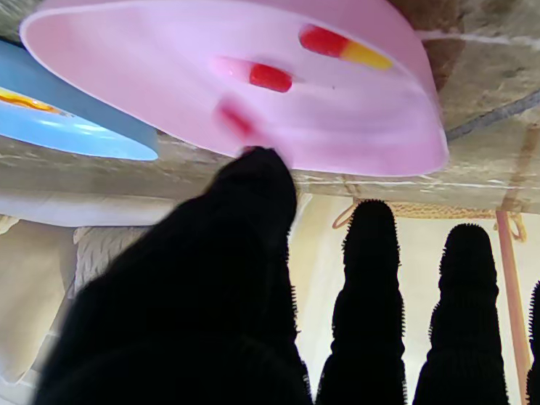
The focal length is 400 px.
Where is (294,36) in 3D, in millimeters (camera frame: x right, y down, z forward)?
(8, -54, 129)

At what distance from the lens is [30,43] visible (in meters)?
0.133

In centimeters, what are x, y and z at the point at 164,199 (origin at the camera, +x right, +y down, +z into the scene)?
(-13.8, -0.4, 56.9)

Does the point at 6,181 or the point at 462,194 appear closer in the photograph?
the point at 462,194

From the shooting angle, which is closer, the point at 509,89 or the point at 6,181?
the point at 509,89

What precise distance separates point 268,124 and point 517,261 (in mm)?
289

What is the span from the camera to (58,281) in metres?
0.593

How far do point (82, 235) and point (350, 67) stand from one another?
57.1cm

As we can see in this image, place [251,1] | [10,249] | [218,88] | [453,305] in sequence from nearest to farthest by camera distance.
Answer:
[251,1]
[453,305]
[218,88]
[10,249]

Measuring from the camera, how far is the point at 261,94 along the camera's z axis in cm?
17.9

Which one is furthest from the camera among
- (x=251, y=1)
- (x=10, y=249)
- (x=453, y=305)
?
(x=10, y=249)

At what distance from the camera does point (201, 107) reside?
193 mm

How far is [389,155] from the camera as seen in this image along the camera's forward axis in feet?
0.606

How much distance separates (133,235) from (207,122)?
0.391 meters

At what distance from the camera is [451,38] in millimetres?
110

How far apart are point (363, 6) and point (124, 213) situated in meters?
0.546

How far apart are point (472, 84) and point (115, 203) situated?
1.830 feet

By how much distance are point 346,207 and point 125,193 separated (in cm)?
32.4

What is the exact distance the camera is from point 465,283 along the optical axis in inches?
4.47

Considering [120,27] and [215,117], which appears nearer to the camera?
[120,27]

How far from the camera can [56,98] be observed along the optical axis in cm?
20.3

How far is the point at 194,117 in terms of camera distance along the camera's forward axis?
7.80 inches

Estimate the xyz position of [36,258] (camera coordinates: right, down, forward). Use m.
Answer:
(-0.329, 0.081, 0.639)
